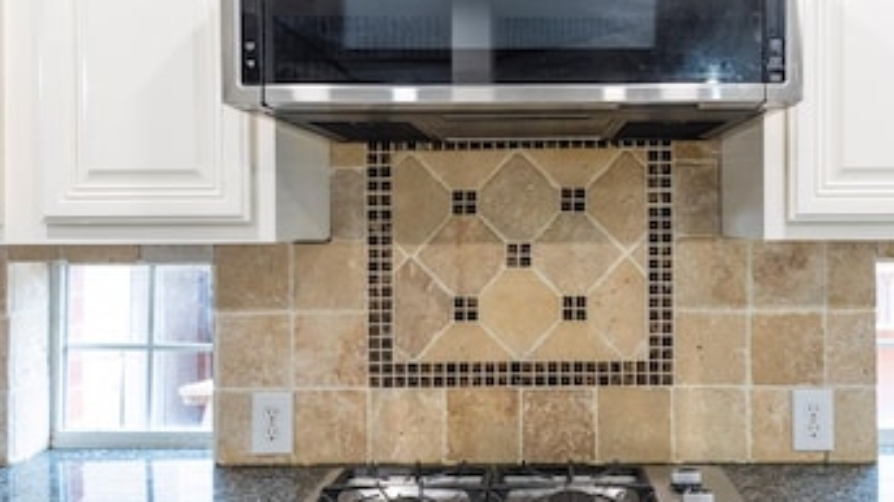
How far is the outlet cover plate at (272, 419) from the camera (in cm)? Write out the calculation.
Edges: (272, 390), (271, 456)
Actual size ≈ 12.1 cm
Size in pixels = √((272 − 271)² + (456 − 390)²) = 66 px
Focal length ≈ 890 px
Distance = focal length × actual size / size in pixels = 890 × 12.1 / 66 = 163.2 cm
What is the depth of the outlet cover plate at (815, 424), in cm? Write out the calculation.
Edges: (813, 387), (813, 452)
Actual size ≈ 12.0 cm
Size in pixels = 452 − 387 = 65 px
Distance = focal length × actual size / size in pixels = 890 × 12.0 / 65 = 164.3 cm
